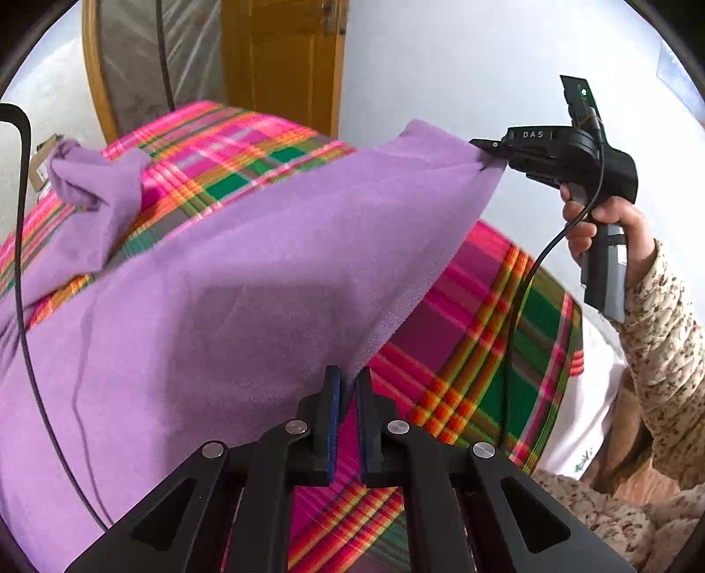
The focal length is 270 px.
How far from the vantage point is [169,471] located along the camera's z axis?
0.314 feet

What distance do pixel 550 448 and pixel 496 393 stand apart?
59mm

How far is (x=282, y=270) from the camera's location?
16.6cm

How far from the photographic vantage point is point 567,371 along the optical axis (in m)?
0.15

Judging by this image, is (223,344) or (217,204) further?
(217,204)

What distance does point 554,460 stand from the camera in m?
0.12

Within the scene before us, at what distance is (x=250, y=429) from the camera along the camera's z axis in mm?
118

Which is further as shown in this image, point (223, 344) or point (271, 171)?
point (271, 171)

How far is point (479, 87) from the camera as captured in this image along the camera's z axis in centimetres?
65.0

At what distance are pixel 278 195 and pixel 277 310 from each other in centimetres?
10.7

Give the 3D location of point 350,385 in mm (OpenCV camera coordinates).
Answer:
(-1, 36, 117)

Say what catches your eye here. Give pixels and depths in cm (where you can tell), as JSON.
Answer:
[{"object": "patterned sleeve", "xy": [661, 326]}, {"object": "twisted sleeve", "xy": [97, 185]}, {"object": "purple fleece garment", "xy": [246, 282], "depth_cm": 16.0}, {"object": "black cable", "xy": [18, 264]}]

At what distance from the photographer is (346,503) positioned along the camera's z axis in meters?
0.10

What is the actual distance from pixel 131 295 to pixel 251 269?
0.312ft

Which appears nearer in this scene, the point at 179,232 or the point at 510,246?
the point at 179,232

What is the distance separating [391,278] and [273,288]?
0.239ft

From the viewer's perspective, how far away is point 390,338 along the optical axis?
15.4 cm

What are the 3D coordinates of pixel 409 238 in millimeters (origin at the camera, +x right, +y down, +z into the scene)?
(41, -46, 188)
